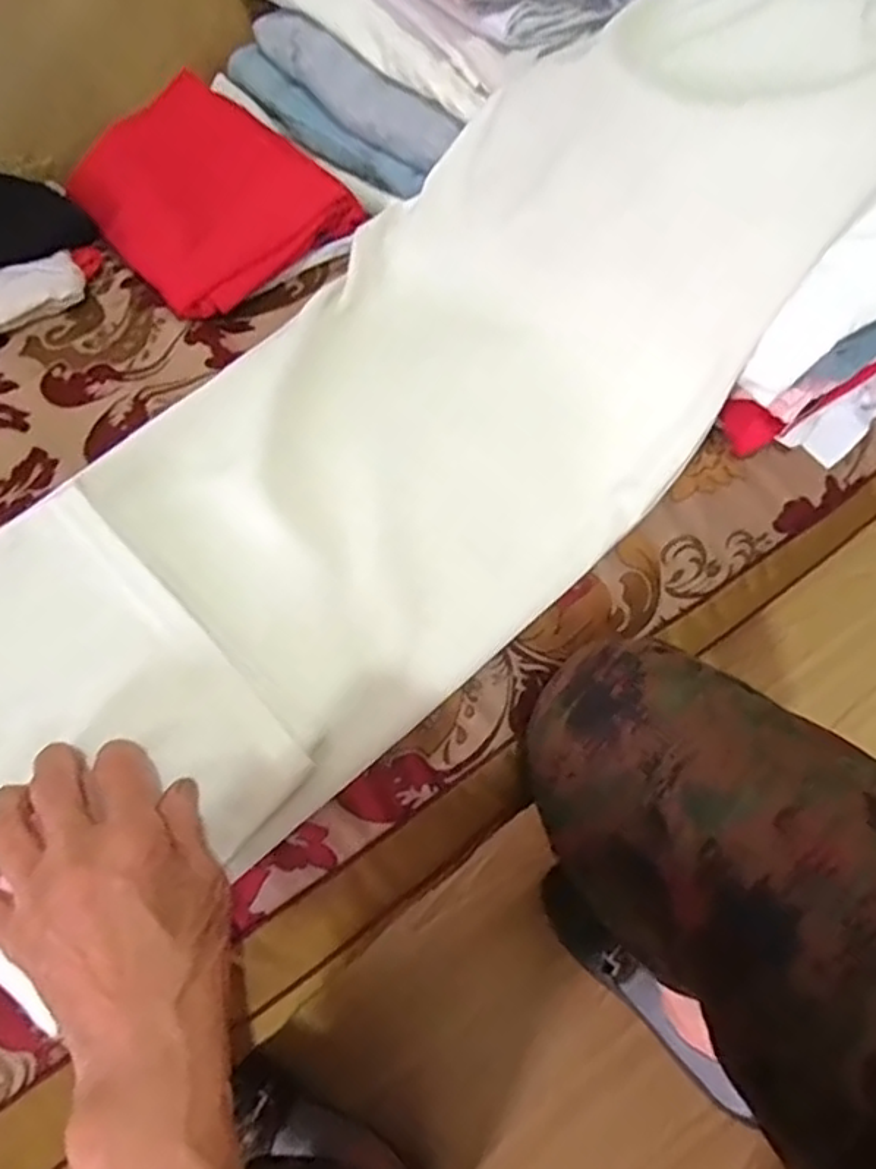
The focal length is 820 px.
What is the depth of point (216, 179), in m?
0.582
